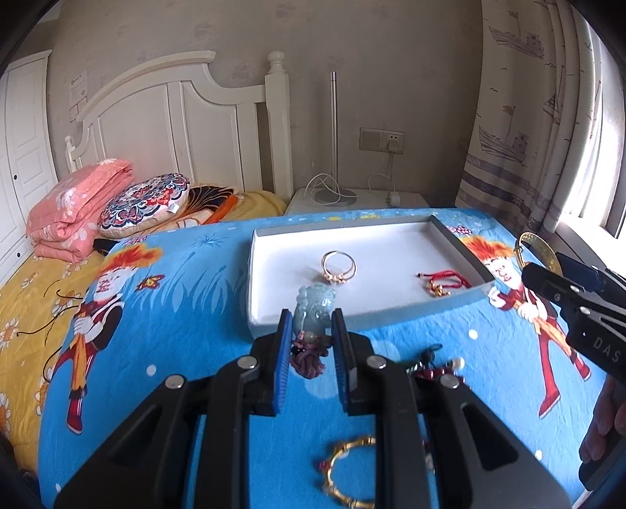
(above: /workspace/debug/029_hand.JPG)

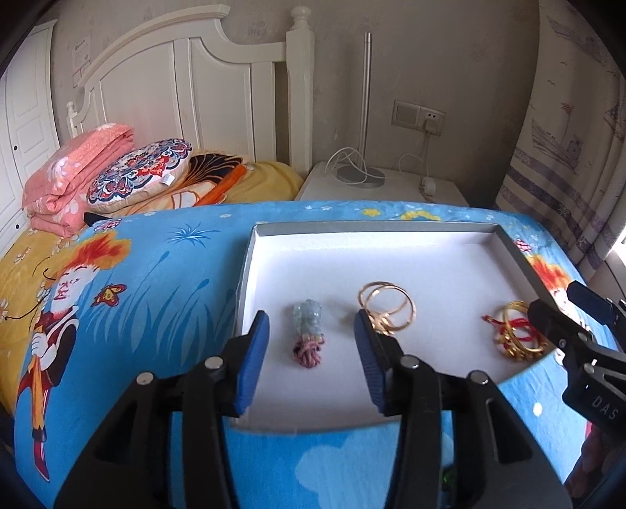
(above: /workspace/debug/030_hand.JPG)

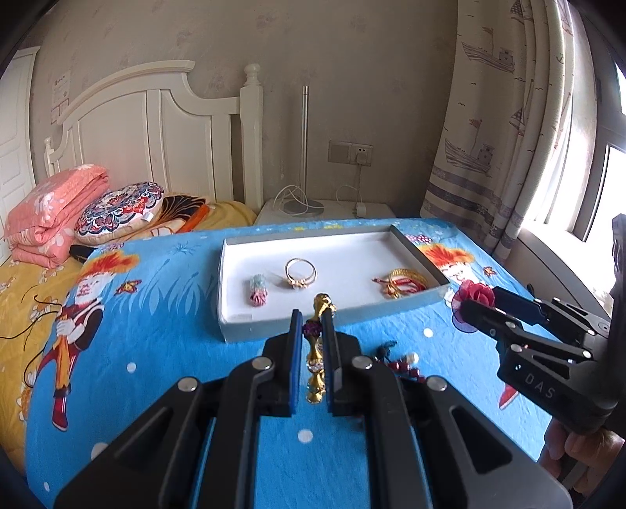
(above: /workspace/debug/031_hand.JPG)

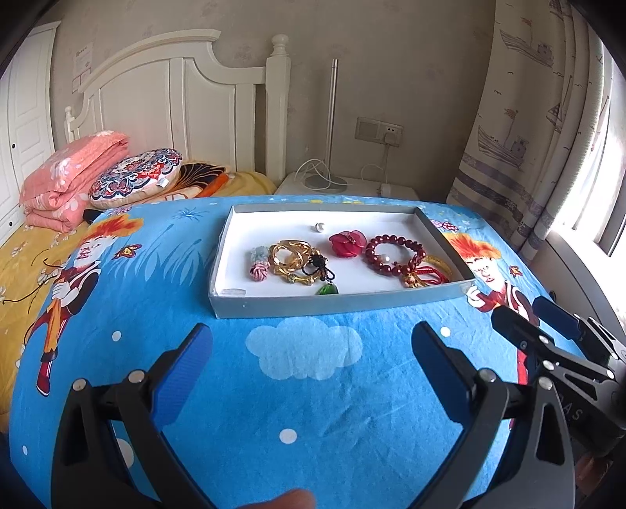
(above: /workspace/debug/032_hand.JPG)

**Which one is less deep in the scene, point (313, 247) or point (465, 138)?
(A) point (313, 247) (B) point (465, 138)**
(A)

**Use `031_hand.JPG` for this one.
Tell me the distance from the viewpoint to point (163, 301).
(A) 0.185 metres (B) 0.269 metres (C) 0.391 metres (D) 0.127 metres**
(B)

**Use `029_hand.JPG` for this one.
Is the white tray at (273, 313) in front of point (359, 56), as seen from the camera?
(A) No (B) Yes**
(B)

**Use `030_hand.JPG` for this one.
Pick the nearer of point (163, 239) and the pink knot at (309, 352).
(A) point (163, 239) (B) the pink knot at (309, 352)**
(B)

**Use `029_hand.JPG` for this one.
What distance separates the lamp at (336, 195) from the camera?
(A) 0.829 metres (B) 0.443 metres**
(A)

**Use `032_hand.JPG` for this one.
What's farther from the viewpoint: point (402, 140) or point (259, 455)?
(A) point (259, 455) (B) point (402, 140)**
(B)

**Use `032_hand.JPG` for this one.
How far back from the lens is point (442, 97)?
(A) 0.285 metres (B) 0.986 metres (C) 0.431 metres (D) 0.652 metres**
(D)

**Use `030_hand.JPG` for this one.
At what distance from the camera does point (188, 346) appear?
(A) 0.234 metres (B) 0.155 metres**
(B)

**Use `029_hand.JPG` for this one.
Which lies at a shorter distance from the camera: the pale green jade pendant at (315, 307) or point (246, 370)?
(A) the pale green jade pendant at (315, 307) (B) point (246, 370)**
(B)

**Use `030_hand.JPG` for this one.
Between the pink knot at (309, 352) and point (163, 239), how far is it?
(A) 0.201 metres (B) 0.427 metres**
(A)

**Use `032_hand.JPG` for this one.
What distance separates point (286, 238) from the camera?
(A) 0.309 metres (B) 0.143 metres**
(A)

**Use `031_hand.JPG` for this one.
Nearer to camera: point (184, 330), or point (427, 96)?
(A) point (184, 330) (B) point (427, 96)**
(A)

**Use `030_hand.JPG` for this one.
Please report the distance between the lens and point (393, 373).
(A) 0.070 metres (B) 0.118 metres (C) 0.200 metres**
(A)

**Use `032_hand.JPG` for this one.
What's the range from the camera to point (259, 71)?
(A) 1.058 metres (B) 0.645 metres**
(B)

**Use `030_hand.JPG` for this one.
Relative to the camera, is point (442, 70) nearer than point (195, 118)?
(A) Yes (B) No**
(A)

